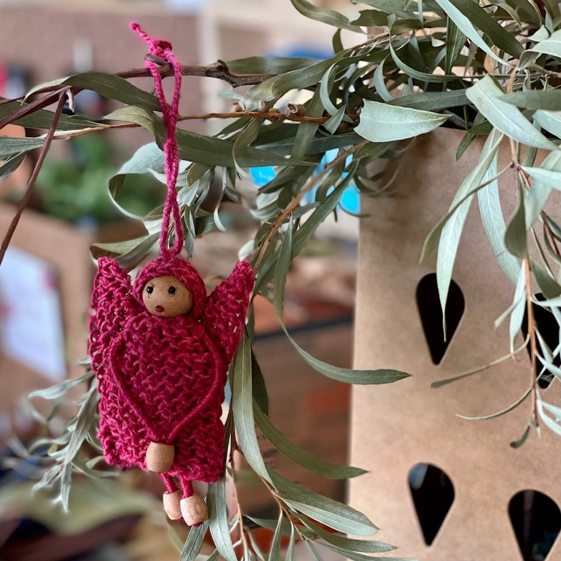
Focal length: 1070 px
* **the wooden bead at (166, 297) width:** 0.8 inches
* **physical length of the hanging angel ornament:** 7.2 inches
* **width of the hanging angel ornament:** 2.2 inches
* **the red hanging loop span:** 3.1 inches
